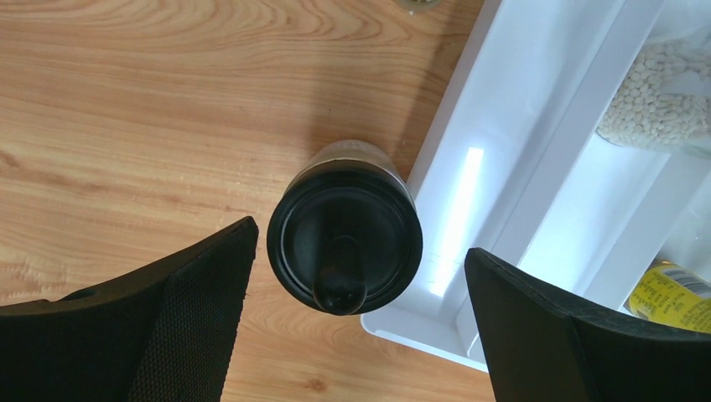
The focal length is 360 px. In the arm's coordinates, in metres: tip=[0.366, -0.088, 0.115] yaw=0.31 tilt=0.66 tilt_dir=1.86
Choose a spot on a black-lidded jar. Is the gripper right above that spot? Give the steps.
Black-lidded jar: at (344, 234)
Going straight down, the gripper lands at: (360, 249)
Error right in the picture ≈ -0.006 m
Error up in the picture ≈ 0.009 m
Picture right, in the arm's axes = (cos(yaw), sin(yaw)) = (cos(0.31), sin(0.31)) = (0.952, 0.305)
Picture up, in the arm's axes = (-sin(yaw), cos(yaw)) = (-0.305, 0.952)
Move = error right * picture right + error up * picture up = -0.006 * (0.952, 0.305) + 0.009 * (-0.305, 0.952) = (-0.008, 0.007) m
Target = tip + move = (0.366, -0.088) + (-0.008, 0.007) = (0.358, -0.081) m
Distance to move = sqrt((-0.008)^2 + 0.007^2) = 0.011 m
Lined up (within 0.02 m)? 0.011 < 0.02, so yes
